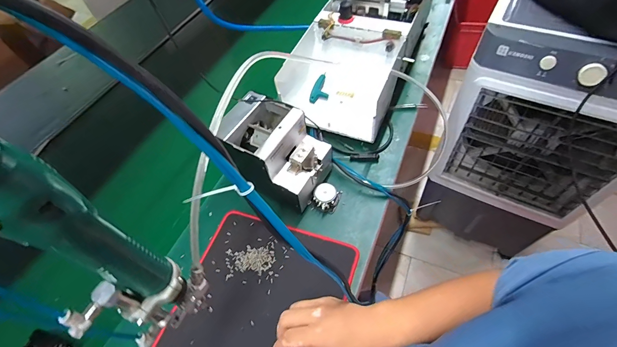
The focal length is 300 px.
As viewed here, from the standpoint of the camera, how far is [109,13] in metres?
1.85

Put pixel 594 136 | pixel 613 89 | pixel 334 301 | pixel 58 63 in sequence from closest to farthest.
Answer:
pixel 334 301, pixel 613 89, pixel 594 136, pixel 58 63

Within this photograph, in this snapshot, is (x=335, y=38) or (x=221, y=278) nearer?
(x=221, y=278)

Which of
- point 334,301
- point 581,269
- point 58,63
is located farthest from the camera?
point 58,63

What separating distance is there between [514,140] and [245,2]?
1.59 meters

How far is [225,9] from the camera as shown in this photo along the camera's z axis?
1.70m

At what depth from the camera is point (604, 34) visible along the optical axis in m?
0.57

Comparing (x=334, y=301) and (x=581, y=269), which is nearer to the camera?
(x=581, y=269)

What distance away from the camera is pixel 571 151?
68.5 cm

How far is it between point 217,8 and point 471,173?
1.57 m

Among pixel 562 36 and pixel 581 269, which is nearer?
pixel 581 269

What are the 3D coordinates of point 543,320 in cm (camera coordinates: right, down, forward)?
(20.2, 12.6, 25.7)

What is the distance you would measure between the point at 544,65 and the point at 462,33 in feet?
3.90

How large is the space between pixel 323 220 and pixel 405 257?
76.8 cm

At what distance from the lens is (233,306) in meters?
0.49

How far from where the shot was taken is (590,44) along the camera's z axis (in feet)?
1.90

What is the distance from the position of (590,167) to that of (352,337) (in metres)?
0.70

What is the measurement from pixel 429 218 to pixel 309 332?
3.247 feet

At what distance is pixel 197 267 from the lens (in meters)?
0.34

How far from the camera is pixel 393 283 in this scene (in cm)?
114.7

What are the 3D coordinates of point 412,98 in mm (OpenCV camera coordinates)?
(254, -184, 728)

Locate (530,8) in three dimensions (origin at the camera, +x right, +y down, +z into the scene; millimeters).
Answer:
(487, -361, 656)

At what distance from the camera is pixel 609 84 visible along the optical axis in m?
0.57
